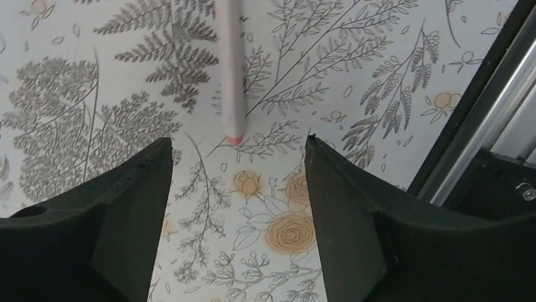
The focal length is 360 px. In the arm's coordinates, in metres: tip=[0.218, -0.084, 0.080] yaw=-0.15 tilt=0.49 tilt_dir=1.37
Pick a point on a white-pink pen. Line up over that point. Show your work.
White-pink pen: at (230, 41)
Going straight down, the gripper lands at: (237, 89)
Offset right in the picture ~ -0.003 m
Offset up in the picture ~ 0.029 m
Picture right, in the arm's axes = (cos(yaw), sin(yaw)) = (cos(-0.15), sin(-0.15)) = (0.989, -0.149)
Picture up, in the arm's axes = (-sin(yaw), cos(yaw)) = (0.149, 0.989)
Move = offset right * picture right + offset up * picture up = -0.003 * (0.989, -0.149) + 0.029 * (0.149, 0.989) = (0.001, 0.029) m
Goal = tip + move = (0.218, -0.084) + (0.001, 0.029) = (0.219, -0.055) m
Length of the move = sqrt(0.001**2 + 0.029**2) = 0.029 m
Lined up to begin with (within 0.02 m)? 0.029 >= 0.02, so no
